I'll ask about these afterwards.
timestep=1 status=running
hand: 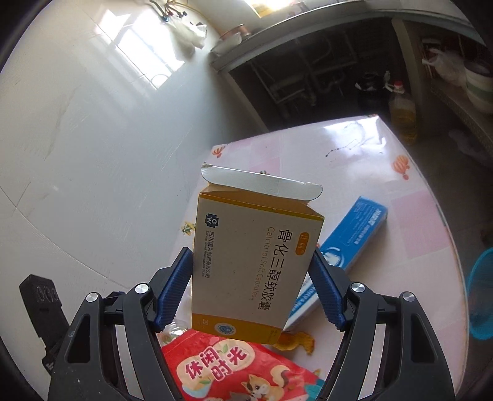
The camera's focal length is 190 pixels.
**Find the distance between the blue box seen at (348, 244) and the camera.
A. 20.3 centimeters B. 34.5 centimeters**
A

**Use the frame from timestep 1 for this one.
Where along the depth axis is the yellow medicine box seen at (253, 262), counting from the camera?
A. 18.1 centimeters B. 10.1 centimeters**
B

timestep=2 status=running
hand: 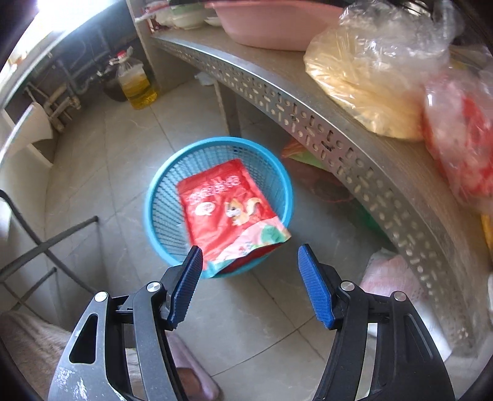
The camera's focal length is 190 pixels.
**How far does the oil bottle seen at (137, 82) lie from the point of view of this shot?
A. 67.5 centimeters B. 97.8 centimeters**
A

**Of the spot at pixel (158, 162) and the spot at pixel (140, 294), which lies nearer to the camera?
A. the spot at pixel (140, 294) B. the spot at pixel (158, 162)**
A

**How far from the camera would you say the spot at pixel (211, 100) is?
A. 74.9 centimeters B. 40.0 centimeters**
A

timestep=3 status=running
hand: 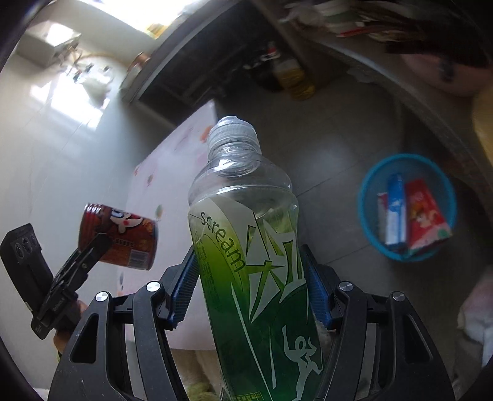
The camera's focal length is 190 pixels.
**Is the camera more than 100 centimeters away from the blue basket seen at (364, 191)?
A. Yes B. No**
B

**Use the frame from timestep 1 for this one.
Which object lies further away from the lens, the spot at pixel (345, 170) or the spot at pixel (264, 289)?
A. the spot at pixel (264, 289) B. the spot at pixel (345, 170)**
B

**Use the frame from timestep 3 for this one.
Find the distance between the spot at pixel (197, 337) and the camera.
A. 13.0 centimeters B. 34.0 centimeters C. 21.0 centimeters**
C

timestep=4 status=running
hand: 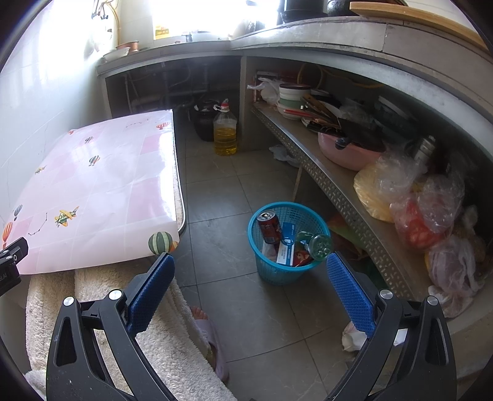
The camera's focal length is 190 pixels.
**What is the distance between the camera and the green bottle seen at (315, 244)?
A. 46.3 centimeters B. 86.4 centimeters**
A

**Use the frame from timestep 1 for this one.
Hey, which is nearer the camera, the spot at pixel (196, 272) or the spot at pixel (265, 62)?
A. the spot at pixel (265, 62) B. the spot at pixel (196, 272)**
B

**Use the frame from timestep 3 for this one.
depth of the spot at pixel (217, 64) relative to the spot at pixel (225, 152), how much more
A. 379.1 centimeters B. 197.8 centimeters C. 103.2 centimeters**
C

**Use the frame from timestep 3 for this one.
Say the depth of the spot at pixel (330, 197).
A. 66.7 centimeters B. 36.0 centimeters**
A

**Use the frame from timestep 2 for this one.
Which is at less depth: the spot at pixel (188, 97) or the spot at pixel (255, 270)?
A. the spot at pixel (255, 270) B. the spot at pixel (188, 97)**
A

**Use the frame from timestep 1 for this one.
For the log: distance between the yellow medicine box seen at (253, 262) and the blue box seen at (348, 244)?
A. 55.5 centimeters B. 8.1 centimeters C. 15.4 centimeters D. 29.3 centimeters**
C

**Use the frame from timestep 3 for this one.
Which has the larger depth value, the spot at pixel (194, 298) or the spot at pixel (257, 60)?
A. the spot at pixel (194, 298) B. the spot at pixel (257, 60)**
B

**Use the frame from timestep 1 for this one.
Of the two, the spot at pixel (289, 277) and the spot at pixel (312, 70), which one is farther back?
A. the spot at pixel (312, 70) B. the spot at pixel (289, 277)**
A

